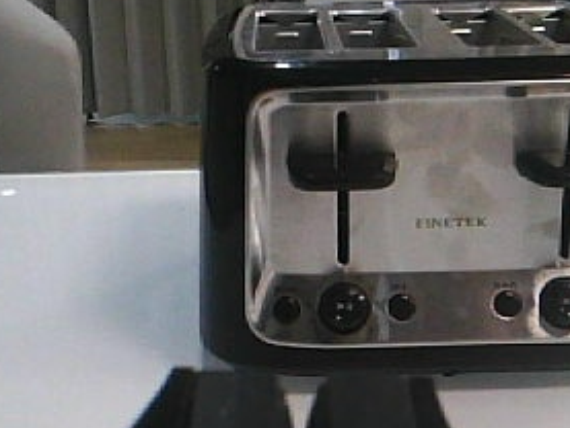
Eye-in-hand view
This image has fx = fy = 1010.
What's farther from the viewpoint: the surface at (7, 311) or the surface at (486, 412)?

surface at (7, 311)

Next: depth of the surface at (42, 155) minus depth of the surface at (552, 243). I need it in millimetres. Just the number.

1144

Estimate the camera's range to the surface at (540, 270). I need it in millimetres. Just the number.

516

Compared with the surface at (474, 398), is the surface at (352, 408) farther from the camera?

No.

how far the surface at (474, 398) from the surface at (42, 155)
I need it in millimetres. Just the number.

1257

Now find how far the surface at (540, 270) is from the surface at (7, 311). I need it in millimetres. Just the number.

328

